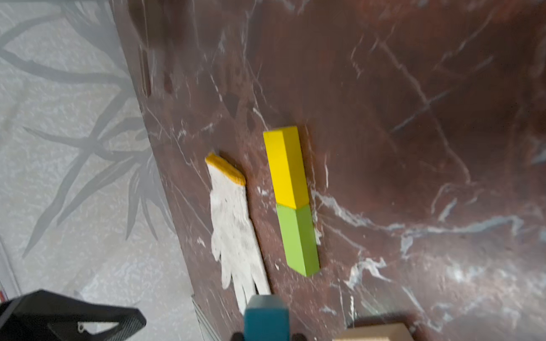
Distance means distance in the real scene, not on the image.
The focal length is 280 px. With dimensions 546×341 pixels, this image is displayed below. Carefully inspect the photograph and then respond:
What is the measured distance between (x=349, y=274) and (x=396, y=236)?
5.2 cm

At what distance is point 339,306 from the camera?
20.0 cm

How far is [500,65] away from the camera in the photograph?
9.3 centimetres

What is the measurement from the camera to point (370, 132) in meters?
0.140

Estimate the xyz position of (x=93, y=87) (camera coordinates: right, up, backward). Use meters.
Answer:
(-0.396, 0.171, -0.624)

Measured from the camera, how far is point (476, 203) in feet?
0.358

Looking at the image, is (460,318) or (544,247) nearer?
(544,247)

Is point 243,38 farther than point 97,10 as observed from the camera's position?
No

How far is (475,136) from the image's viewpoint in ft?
0.340

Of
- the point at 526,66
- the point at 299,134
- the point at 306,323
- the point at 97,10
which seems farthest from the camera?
the point at 97,10

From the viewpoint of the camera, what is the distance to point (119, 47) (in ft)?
2.114

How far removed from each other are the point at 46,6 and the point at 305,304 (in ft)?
2.357

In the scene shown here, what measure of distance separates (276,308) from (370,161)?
8.5cm

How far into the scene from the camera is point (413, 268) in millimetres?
141

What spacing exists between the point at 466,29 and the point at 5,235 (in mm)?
789

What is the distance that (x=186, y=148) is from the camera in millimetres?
413

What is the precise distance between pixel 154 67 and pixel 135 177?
0.334 m

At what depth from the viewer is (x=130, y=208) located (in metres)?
0.681

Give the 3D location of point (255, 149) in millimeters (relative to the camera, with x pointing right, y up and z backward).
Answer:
(-15, 16, -240)

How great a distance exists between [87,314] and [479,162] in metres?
0.237

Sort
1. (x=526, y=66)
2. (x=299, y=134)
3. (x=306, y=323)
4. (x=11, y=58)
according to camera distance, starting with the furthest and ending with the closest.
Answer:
(x=11, y=58) → (x=306, y=323) → (x=299, y=134) → (x=526, y=66)

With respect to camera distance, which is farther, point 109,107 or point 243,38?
point 109,107

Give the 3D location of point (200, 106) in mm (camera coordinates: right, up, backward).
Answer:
(-81, 66, -319)
